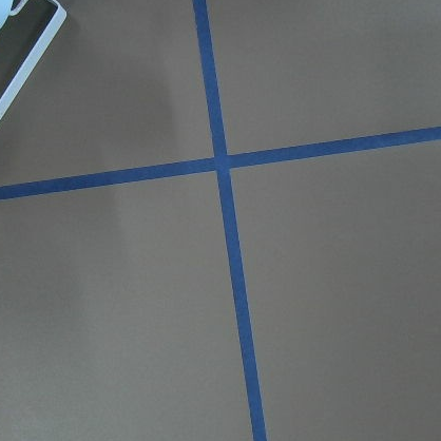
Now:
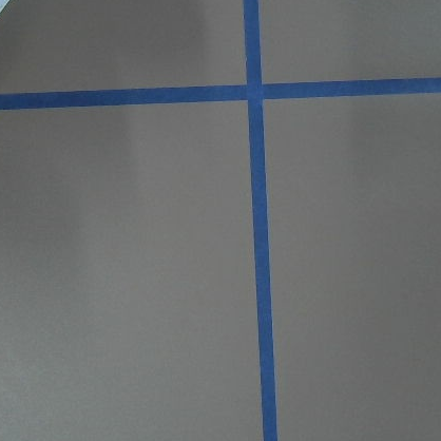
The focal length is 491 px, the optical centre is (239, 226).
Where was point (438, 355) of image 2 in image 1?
[414, 385]
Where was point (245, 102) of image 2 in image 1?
[214, 173]
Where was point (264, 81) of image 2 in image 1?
[229, 153]
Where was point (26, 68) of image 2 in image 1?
[26, 161]
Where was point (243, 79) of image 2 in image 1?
[210, 153]
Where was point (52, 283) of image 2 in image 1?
[59, 344]
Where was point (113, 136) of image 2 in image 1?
[102, 212]
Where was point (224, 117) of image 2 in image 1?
[197, 187]
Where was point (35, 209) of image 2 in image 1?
[40, 281]
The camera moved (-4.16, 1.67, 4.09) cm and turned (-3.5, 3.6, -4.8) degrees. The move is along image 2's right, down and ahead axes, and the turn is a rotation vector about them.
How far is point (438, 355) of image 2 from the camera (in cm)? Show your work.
Match in image 1: (414, 385)
Lens distortion: small
With the camera's turn undone = (414, 385) rotated by (3.5, -3.6, 4.8) degrees = (365, 362)
Disparity in x = 365 - 438 = -73 px
Pixels from centre = 365 - 239 = 126 px
Depth = (focal length · move right - pixels from centre · move ahead) / disparity = (491 · (-4.16) - 126 · 4.09) / (-73) = (-2042.56 - 515.34) / (-73) = -2557.9 / (-73) = 35.0 cm
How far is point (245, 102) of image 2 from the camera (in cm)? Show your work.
Match in image 1: (214, 173)
Lens distortion: small
With the camera's turn undone = (214, 173) rotated by (3.5, -3.6, 4.8) degrees = (188, 139)
Disparity in x = 188 - 245 = -57 px
Pixels from centre = 188 - 239 = -51 px
Depth = (focal length · move right - pixels from centre · move ahead) / disparity = (491 · (-4.16) - (-51) · 4.09) / (-57) = (-2042.56 - (-208.59)) / (-57) = -1833.97 / (-57) = 32.2 cm
